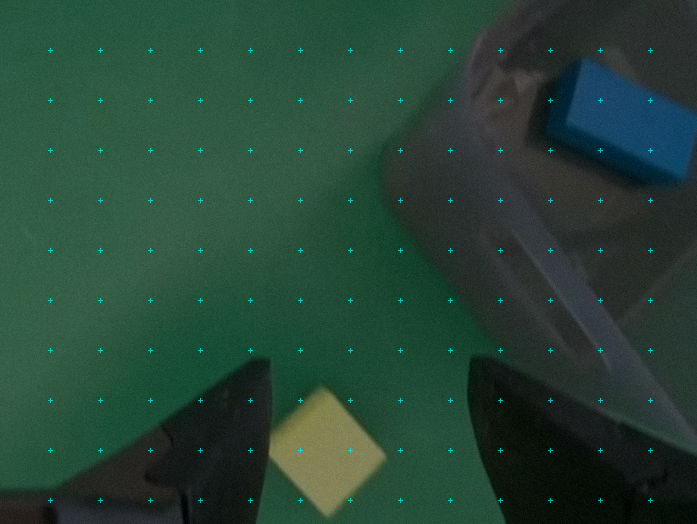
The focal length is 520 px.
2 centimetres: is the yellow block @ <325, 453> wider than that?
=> yes
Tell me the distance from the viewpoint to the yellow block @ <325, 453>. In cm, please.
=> Roughly 17.7 centimetres from the viewpoint.
